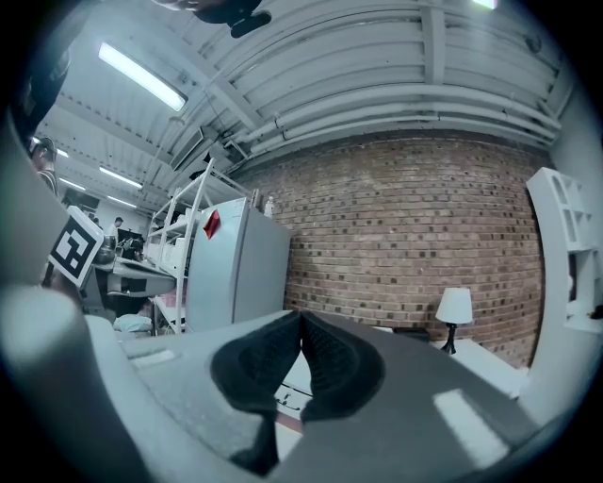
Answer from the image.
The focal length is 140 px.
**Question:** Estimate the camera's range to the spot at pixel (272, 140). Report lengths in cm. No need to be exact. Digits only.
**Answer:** 135

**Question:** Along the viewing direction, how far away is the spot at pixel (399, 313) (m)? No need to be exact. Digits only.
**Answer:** 0.76

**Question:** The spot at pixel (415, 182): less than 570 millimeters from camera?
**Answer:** No

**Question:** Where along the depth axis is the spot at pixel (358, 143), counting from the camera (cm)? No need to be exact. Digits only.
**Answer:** 117

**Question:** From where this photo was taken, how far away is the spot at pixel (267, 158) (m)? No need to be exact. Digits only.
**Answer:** 1.75

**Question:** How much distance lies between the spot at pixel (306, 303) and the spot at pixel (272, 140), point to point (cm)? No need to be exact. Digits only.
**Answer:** 164

